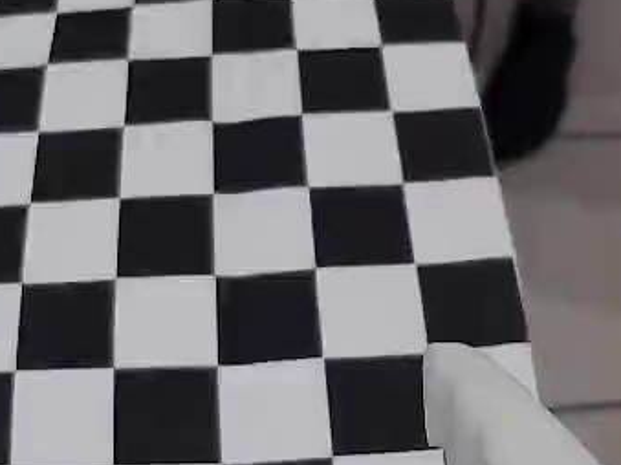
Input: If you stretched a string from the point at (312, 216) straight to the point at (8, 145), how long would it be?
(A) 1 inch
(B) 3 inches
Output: B
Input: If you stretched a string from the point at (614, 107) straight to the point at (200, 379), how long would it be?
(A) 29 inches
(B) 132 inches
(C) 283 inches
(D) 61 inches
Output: A
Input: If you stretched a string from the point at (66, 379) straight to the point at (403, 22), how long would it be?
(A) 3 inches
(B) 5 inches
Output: B
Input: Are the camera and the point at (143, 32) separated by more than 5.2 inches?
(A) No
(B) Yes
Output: B
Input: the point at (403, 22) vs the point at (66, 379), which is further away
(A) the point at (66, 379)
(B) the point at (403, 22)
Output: B
